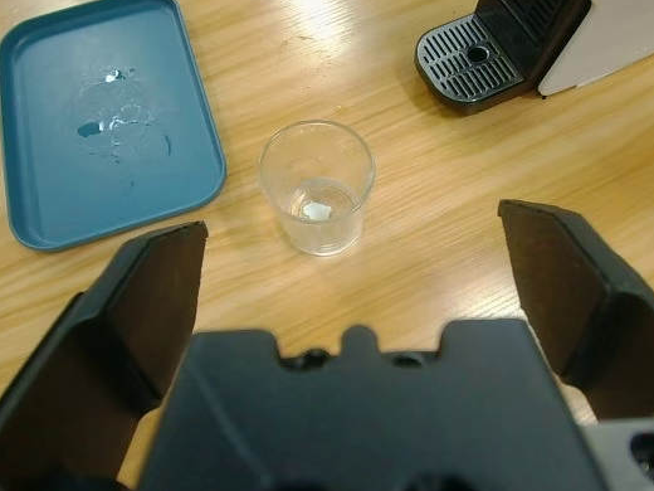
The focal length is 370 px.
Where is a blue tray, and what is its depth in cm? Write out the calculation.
Position in the image: (112, 150)
Edges: (3, 146), (203, 89)
Size in pixels = √((203 − 3)² + (146 − 89)²) = 208 px
Physical size ≈ 17.1 cm
Distance = focal length × physical size ÷ size in pixels = 370 × 17.1 ÷ 208 = 30.4 cm
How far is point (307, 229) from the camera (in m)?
0.25
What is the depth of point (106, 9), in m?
0.35
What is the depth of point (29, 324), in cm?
27.7
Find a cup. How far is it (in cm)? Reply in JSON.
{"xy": [317, 164], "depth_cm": 28.9}
